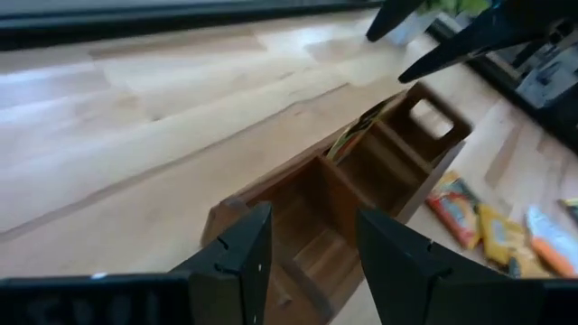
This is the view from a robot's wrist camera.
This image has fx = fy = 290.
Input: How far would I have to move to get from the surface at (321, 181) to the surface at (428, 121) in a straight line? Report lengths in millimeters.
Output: 241
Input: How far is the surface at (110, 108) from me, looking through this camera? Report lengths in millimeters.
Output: 213
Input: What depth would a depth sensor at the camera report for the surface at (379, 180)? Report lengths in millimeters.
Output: 259
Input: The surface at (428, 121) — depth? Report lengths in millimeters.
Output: 374
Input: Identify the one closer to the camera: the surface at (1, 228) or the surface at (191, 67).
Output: surface at (1, 228)
